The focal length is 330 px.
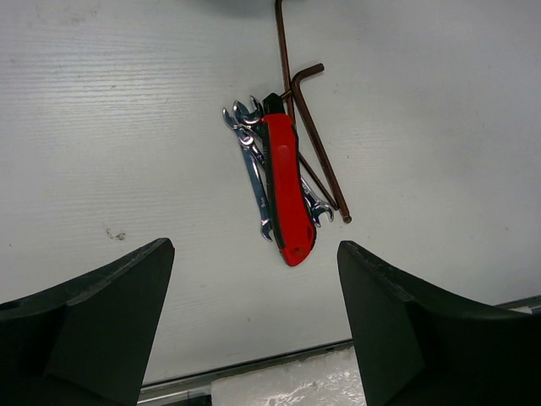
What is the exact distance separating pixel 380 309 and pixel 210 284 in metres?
0.237

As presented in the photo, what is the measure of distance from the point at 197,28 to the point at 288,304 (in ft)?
0.905

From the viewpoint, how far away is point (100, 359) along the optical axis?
0.283 feet

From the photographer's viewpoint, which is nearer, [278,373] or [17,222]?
[17,222]

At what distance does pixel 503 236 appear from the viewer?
40.0 centimetres

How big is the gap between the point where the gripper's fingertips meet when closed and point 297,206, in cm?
16.1

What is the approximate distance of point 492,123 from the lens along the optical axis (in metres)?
0.389

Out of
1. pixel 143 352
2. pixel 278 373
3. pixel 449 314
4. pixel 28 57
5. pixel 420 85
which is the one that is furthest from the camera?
pixel 420 85

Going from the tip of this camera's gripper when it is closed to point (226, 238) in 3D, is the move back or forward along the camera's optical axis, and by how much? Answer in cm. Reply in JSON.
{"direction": "forward", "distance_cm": 16.4}

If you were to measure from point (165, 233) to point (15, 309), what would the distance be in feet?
0.764

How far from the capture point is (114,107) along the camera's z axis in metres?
0.284

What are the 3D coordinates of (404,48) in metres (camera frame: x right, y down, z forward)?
(0.149, -0.173, 0.355)

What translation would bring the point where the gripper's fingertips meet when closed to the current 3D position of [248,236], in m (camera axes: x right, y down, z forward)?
(-0.012, 0.010, 0.169)

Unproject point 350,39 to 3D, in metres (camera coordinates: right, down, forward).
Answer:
(0.086, -0.174, 0.338)

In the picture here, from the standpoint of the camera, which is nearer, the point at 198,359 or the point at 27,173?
the point at 27,173

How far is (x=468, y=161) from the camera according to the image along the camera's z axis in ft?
1.254

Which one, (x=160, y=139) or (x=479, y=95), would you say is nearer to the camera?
(x=160, y=139)

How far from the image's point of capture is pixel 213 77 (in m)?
0.304

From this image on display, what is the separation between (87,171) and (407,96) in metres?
0.329

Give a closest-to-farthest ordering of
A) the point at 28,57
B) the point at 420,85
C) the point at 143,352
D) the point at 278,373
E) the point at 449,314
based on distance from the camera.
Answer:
the point at 449,314, the point at 143,352, the point at 28,57, the point at 278,373, the point at 420,85

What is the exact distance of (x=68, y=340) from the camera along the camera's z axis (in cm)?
7.3

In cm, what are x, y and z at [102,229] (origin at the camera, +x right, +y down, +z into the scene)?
(-14.3, 1.9, 28.5)

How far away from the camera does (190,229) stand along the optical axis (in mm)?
304

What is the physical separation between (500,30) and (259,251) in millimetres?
384

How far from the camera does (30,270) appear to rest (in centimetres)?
27.2

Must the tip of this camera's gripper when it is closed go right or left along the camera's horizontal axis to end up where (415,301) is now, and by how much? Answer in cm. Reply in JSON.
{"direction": "right", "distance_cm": 4.1}

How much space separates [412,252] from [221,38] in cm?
29.7
